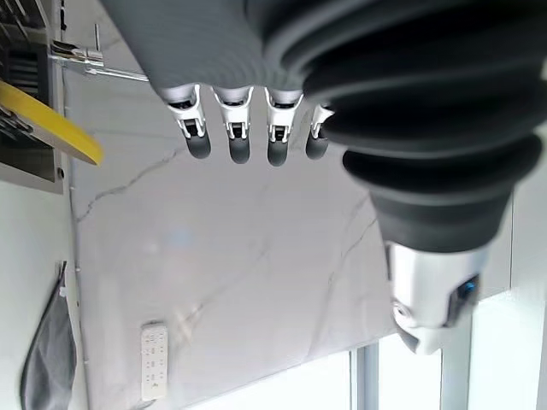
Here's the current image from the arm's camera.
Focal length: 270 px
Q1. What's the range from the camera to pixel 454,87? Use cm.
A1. 4.8 cm.

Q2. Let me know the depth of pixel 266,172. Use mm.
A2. 940 mm.

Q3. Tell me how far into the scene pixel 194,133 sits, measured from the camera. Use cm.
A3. 15.1 cm.

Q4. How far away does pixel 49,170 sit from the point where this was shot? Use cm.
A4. 54.4 cm.

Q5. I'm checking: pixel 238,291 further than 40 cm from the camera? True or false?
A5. True.

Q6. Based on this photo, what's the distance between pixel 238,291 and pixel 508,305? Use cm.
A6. 174.3 cm.

